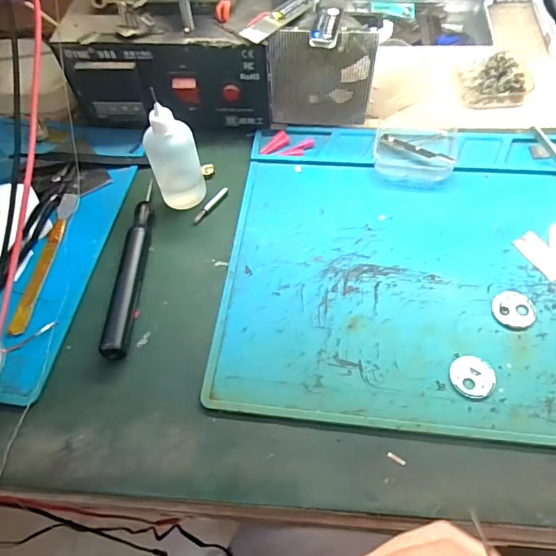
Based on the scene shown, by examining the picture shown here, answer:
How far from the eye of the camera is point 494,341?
0.290m

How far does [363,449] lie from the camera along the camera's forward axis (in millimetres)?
263

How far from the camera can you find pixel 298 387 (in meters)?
0.282

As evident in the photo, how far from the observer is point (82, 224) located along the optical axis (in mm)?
347

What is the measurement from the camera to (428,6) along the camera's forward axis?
485mm

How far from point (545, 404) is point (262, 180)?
9.78 inches

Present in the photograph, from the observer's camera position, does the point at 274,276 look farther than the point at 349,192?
No

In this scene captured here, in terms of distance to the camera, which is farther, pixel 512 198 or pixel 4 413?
pixel 512 198

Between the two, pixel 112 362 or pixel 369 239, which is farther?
pixel 369 239

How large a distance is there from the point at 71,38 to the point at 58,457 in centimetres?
28.8

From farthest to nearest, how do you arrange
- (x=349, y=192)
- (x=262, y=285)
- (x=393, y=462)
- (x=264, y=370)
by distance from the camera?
1. (x=349, y=192)
2. (x=262, y=285)
3. (x=264, y=370)
4. (x=393, y=462)

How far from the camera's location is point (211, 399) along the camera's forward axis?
0.281 meters

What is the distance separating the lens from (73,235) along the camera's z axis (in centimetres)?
34.5

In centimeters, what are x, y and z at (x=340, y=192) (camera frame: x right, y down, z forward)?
(4.9, -6.6, 36.1)

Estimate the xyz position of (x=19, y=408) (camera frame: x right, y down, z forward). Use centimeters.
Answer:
(-15.8, 8.0, 28.3)

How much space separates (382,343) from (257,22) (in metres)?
0.243

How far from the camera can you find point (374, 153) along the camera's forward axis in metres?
0.363

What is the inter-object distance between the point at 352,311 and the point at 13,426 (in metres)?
0.221

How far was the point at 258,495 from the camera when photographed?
248 mm

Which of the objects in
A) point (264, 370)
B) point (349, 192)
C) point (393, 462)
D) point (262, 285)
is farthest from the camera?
point (349, 192)

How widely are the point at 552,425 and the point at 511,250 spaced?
11.8 cm

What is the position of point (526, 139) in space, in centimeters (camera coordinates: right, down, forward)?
(20.2, -11.3, 37.6)

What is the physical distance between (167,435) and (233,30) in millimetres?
282
